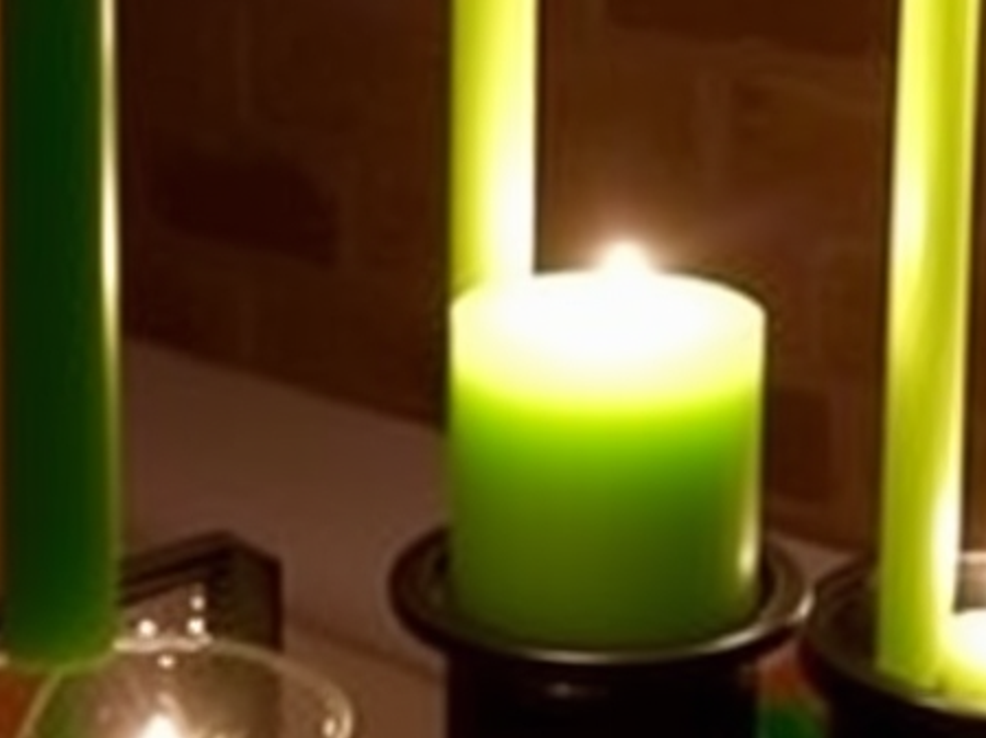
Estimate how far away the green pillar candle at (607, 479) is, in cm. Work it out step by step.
Endpoints: (614, 260), (614, 652)
True size ≈ 8.4 cm
Apparent size = 652 - 260 = 392 px
Focal length ≈ 2880 px
Depth = focal length · true size / apparent size = 2880 · 8.4 / 392 = 61.7 cm
